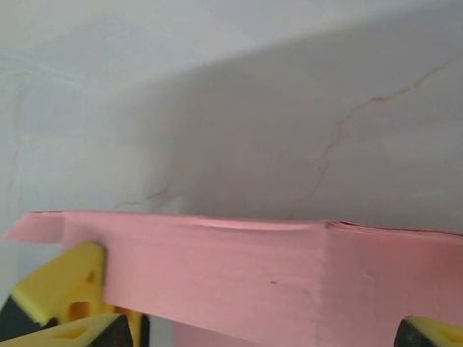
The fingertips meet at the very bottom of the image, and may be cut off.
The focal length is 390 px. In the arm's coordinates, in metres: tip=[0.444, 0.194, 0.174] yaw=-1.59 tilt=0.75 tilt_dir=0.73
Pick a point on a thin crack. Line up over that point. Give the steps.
Thin crack: pixel (325, 156)
Going straight down, the gripper lands at: (303, 315)
Offset right in the image ≈ -0.049 m, ignoring height (the point only appears right of the landing spot because of the viewpoint)
Offset up in the image ≈ 0.069 m
Image right, in the arm's axes = (cos(yaw), sin(yaw)) = (cos(-1.59), sin(-1.59)) = (-0.019, -1.000)
Image up, in the arm's axes = (-sin(yaw), cos(yaw)) = (1.000, -0.019)
Move = offset right × image right + offset up × image up = -0.049 × (-0.019, -1.000) + 0.069 × (1.000, -0.019) = (0.070, 0.048) m
Goal = tip + move = (0.444, 0.194) + (0.070, 0.048) = (0.514, 0.242) m
Distance to move = √(0.070² + 0.048²) = 0.085 m
Already lined up (within 0.02 m)? 0.085 ≥ 0.02, so no
